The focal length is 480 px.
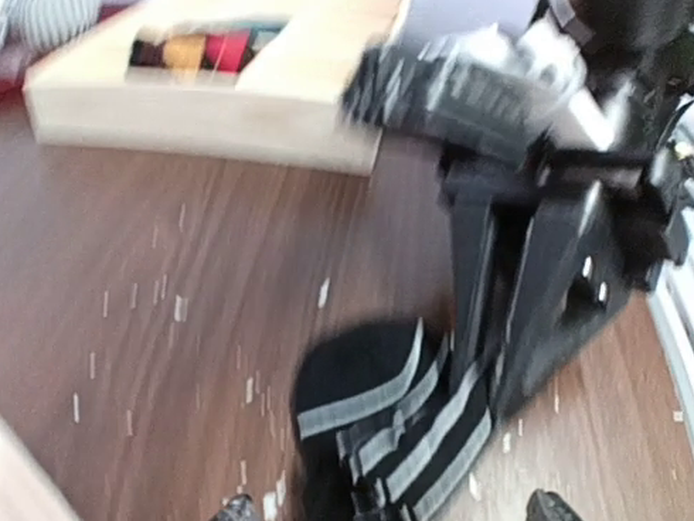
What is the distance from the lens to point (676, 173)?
0.444ft

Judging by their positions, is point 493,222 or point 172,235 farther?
point 172,235

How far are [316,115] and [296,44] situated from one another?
113 millimetres

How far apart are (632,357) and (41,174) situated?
1.259 ft

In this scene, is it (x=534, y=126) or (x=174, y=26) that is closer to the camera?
(x=534, y=126)

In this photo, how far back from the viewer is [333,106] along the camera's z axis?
0.901 feet

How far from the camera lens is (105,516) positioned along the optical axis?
14.2cm

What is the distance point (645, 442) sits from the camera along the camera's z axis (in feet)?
0.564

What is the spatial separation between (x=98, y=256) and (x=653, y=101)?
0.282 m

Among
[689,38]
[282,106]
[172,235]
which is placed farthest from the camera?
[282,106]

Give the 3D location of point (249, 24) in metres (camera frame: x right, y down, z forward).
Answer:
(-0.089, -0.209, 0.385)

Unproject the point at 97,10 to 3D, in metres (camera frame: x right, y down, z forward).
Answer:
(-0.309, -0.301, 0.474)

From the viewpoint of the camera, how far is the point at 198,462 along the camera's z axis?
162 millimetres

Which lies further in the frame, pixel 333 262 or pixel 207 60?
pixel 207 60

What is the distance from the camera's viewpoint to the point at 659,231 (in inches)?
5.71

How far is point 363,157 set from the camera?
29.8cm

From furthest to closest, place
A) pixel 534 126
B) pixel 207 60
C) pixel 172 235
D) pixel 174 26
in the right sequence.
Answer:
1. pixel 174 26
2. pixel 207 60
3. pixel 172 235
4. pixel 534 126

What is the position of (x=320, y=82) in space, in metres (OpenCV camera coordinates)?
(-0.021, -0.135, 0.345)

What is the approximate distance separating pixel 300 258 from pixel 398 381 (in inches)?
3.64

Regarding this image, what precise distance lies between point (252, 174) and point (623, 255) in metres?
0.219

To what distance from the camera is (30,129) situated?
33.4cm

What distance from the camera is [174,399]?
18.0 cm

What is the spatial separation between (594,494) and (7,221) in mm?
349
